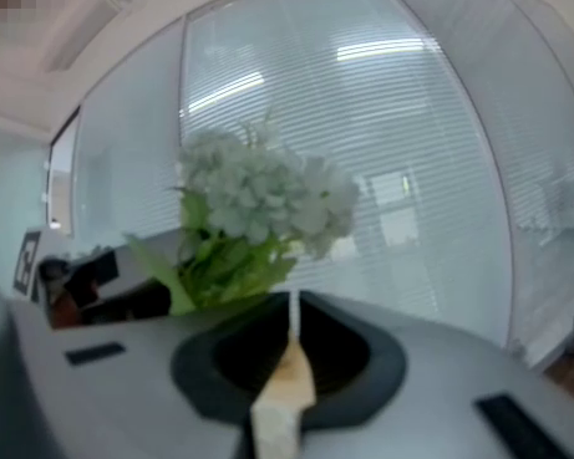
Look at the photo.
- the camera and point <360, 88> less than 86 cm apart? Yes or no?
= yes
- how far is point <198, 77> from point <360, 88> in real life
Measure in centimeters. Just the number.
= 65.8
- If I'm looking through this camera, how far away is point <198, 77> (centimeters)? Just the number.
= 59.3
- What's the 3D distance point <391, 55> to point <357, 172> (centimeters)? Just the number.
= 47.9
